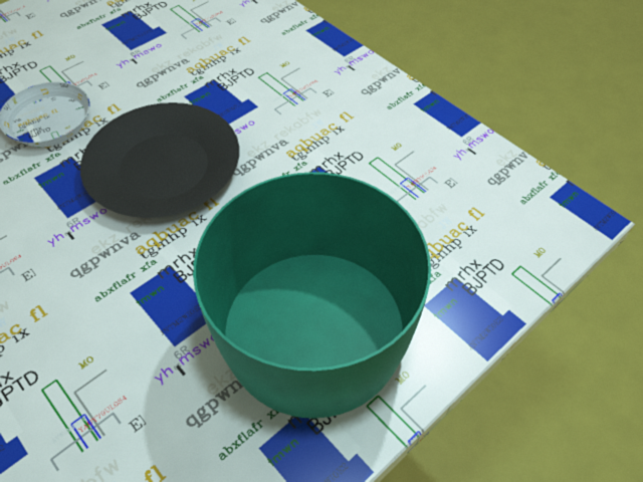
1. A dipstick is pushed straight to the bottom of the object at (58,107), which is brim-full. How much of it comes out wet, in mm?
14
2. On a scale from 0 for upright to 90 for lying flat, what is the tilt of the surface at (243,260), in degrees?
6
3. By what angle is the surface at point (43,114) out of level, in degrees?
0
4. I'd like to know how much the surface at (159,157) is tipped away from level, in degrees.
0
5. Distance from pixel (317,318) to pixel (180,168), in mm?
242
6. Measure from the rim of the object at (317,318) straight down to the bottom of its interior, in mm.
109
